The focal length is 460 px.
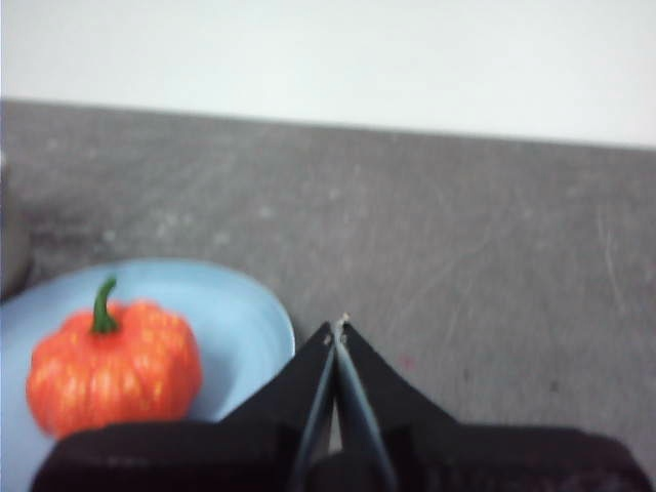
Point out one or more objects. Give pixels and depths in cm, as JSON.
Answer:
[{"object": "pumpkin", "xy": [114, 370], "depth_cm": 21.4}, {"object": "blue plate", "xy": [247, 319], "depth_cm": 31.9}]

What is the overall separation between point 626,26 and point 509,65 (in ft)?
0.504

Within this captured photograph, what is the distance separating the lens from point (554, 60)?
26.09 inches

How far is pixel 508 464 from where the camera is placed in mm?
52

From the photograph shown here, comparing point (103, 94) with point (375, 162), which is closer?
point (375, 162)

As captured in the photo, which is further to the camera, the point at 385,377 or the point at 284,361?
the point at 284,361

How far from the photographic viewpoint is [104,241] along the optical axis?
0.420 m

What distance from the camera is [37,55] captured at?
2.611ft

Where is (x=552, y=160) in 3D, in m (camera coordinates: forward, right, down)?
(0.637, 0.297, -0.116)

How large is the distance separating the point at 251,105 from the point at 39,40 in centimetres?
37.7

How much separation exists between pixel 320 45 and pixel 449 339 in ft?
1.801

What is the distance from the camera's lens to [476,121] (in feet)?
2.387

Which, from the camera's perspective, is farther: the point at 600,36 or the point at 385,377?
the point at 600,36

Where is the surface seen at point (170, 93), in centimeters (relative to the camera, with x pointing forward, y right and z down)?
(79.3, -28.3, -25.8)

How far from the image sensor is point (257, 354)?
0.296 m

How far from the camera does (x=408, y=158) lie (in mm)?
632

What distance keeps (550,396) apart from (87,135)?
66.9 cm

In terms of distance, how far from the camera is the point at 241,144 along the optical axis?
663 mm
